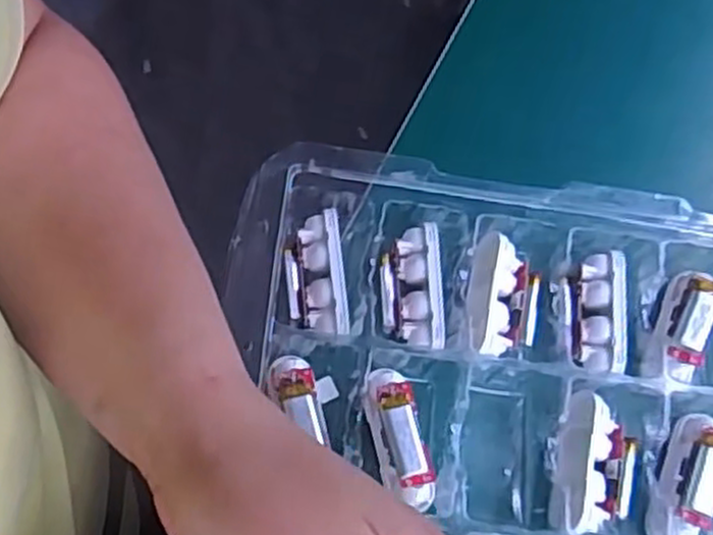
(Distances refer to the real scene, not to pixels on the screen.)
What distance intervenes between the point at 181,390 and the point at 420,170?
0.624ft

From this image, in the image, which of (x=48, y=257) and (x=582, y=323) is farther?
(x=582, y=323)

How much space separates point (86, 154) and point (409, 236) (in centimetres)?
16.1

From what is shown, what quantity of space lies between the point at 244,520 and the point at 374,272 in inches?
7.18

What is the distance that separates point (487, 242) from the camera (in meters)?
0.384

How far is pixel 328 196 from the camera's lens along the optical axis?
1.206 feet

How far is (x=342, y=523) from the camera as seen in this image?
0.202 meters

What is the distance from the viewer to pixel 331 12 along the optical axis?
1255mm

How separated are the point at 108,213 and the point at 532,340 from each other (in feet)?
0.674

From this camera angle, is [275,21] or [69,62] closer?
[69,62]

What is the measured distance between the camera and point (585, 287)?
0.388 metres

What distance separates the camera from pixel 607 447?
0.361 metres

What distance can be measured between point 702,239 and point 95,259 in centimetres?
27.9

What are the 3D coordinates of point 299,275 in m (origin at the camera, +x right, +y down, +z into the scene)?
(-0.027, 0.004, 0.364)

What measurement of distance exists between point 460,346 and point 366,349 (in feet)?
0.138

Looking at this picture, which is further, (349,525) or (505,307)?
(505,307)

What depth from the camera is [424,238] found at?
0.372 m

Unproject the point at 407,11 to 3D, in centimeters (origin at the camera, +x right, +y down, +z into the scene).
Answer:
(7.5, -40.3, 128.7)

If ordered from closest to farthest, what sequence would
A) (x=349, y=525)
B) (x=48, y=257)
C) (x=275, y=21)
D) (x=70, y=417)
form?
(x=349, y=525) < (x=48, y=257) < (x=70, y=417) < (x=275, y=21)

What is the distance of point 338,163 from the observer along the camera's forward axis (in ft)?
1.203

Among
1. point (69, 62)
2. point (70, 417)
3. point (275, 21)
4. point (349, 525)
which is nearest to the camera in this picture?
point (349, 525)

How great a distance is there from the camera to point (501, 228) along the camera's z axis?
38.2 cm

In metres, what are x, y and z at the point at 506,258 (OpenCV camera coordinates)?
(0.069, -0.004, 0.382)
